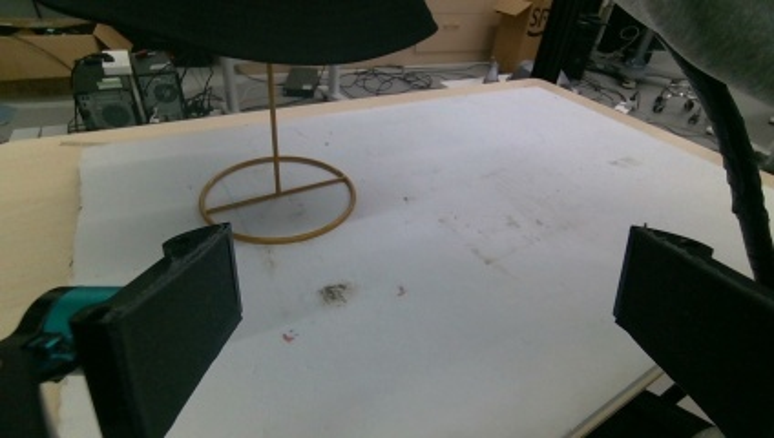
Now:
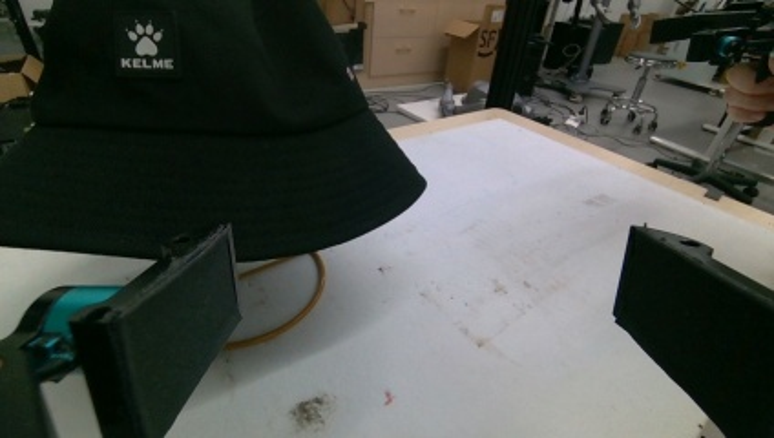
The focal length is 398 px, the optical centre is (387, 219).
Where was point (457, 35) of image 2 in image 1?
[507, 13]
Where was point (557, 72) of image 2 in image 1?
[612, 55]
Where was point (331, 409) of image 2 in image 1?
[352, 293]
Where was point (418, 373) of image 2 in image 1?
[430, 276]
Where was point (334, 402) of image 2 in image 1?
[355, 289]
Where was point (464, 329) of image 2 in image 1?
[475, 250]
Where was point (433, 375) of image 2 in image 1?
[442, 279]
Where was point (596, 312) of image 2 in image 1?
[601, 250]
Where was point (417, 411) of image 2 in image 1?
[425, 302]
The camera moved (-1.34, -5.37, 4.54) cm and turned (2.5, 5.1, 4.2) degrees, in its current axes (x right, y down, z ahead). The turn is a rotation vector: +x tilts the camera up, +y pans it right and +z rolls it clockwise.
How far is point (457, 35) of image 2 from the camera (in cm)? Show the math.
Same point in image 1: (507, 13)
Lens distortion: small
Without the rotation = (507, 13) rotated by (-2.5, -5.1, -4.2) degrees = (453, 32)
Parallax in x = 453 - 457 = -4 px, too small to triangulate
Depth by eye ≈ 293.0 cm
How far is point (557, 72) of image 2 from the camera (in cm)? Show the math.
Same point in image 1: (612, 55)
Lens distortion: small
Without the rotation = (612, 55) rotated by (-2.5, -5.1, -4.2) degrees = (553, 68)
Parallax in x = 553 - 557 = -4 px, too small to triangulate
Depth by eye ≈ 359.9 cm
